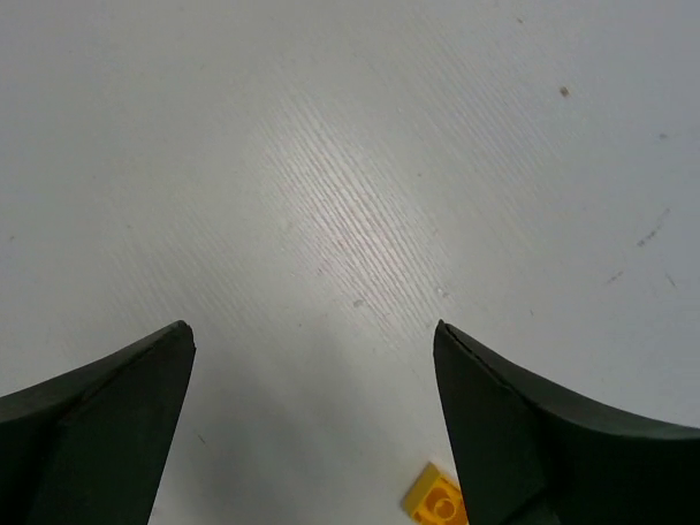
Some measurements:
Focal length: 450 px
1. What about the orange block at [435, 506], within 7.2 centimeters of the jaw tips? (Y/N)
N.
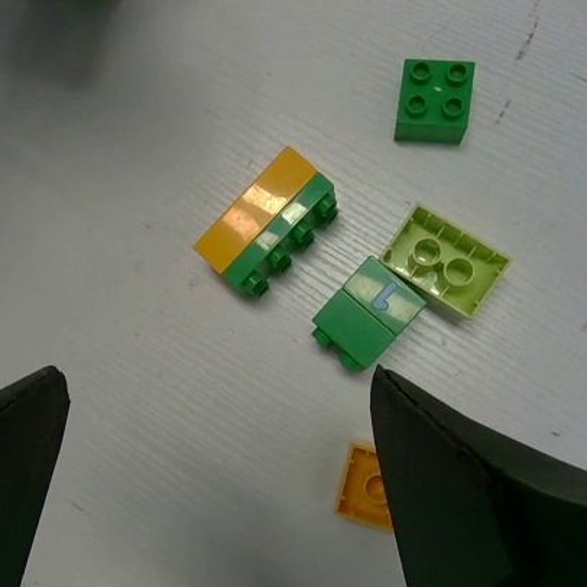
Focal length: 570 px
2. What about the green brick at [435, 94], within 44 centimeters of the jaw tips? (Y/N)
Y.
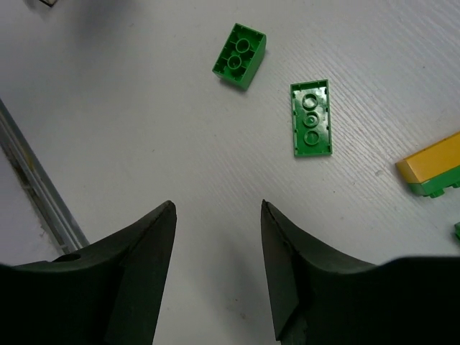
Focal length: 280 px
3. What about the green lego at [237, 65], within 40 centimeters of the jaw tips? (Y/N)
Y.
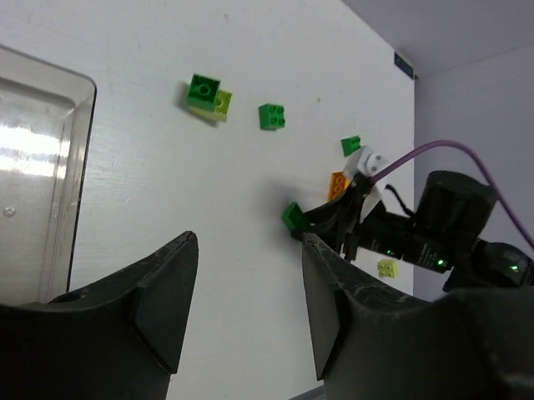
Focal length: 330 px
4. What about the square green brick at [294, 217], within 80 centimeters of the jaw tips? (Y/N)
Y.
